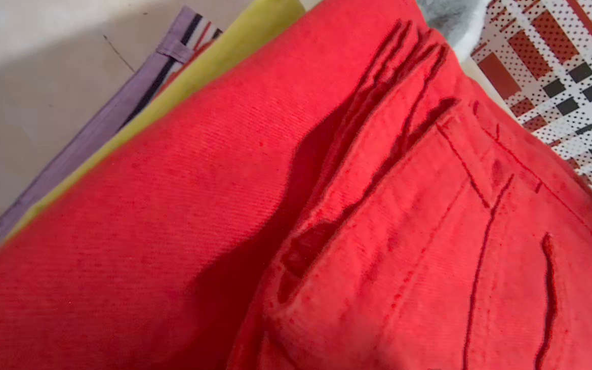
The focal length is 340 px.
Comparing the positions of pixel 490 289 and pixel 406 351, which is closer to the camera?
pixel 406 351

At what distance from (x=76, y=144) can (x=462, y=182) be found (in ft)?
0.660

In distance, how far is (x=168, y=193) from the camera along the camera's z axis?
0.104 m

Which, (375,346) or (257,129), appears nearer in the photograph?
(375,346)

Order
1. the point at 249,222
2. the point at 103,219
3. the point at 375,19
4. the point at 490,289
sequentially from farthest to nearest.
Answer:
the point at 375,19 → the point at 490,289 → the point at 249,222 → the point at 103,219

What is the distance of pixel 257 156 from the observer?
12.1 centimetres

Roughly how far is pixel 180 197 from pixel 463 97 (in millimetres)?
156

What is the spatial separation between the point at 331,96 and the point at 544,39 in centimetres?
44.4

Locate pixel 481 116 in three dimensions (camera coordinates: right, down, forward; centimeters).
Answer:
(10.7, -3.6, 19.0)

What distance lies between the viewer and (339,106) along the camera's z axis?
0.475 ft

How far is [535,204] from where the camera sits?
0.185m

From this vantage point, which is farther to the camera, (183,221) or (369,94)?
(369,94)

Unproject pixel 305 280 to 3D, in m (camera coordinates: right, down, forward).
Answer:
(0.003, 0.026, 0.096)

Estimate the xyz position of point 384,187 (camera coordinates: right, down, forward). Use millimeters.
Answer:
(34, 1, 128)

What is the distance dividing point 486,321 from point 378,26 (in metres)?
0.139

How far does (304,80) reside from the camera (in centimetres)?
14.0

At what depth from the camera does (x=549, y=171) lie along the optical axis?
0.198 metres

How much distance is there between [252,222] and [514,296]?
0.127 m

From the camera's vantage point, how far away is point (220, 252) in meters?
0.108

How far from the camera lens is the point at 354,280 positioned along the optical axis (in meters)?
0.105

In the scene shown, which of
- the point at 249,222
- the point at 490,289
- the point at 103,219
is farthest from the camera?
the point at 490,289

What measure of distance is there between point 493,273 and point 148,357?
5.56 inches

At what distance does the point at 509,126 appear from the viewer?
0.654 ft
